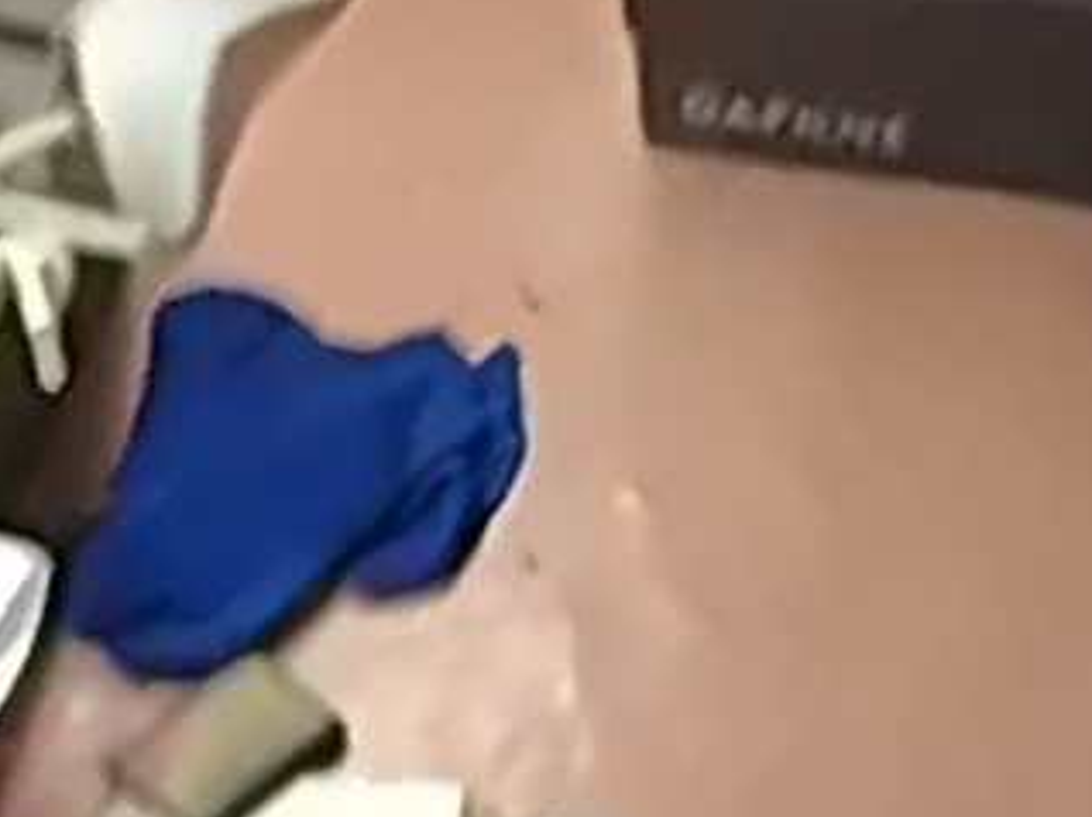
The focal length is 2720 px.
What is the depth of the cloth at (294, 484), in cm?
82.3
